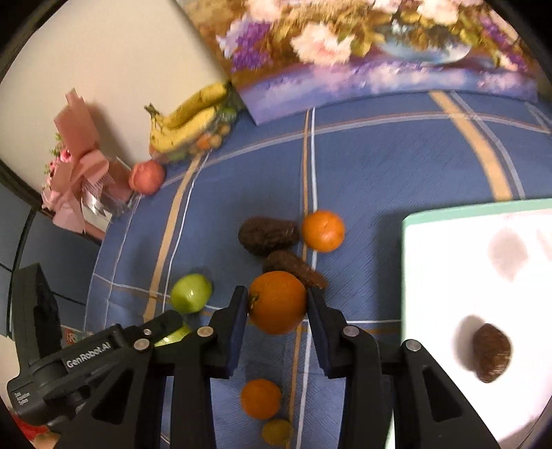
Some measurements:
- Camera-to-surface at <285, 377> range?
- 5.8 in.
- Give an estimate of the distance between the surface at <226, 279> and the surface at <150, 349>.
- 5.9 in.
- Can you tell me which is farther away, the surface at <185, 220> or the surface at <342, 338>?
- The surface at <185, 220>.
